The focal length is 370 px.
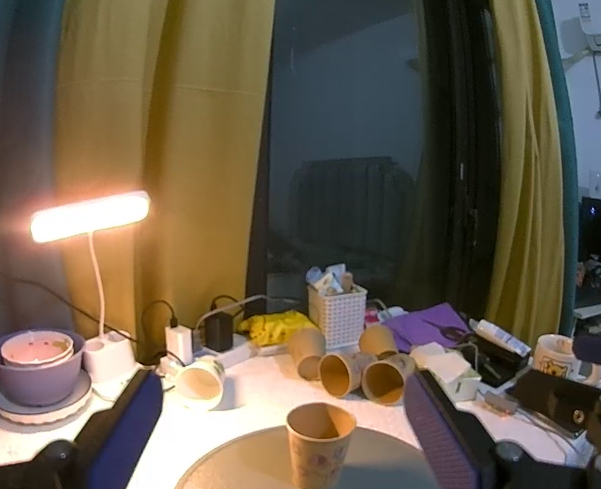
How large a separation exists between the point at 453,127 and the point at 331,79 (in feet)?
1.71

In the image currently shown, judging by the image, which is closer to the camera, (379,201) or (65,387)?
(65,387)

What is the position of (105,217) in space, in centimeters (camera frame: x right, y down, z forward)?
(-23.7, -3.7, 40.6)

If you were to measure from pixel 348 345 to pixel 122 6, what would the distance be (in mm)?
752

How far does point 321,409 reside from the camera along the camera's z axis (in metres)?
0.38

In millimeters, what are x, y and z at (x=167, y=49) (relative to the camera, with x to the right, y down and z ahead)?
(-218, -334, 532)

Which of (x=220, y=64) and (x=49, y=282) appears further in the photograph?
(x=220, y=64)

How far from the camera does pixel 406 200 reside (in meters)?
1.28

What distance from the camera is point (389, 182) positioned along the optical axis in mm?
1198

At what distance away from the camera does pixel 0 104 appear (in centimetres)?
40.3

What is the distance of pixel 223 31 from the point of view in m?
0.55

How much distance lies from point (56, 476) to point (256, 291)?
2.335 feet

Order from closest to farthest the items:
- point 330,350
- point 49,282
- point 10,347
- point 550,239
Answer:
point 10,347 < point 49,282 < point 330,350 < point 550,239

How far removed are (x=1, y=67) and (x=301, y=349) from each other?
0.70 m

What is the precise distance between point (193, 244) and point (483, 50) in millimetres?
1260

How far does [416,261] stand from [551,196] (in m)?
0.58

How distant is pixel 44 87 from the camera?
40.2cm

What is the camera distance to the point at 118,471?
7.3 cm

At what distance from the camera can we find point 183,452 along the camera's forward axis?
386 millimetres

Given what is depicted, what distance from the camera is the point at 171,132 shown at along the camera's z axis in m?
0.56

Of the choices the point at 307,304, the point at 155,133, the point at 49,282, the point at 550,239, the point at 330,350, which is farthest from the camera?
the point at 550,239

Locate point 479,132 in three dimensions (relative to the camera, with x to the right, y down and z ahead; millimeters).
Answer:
(646, -414, 1185)

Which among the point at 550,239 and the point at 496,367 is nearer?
the point at 496,367
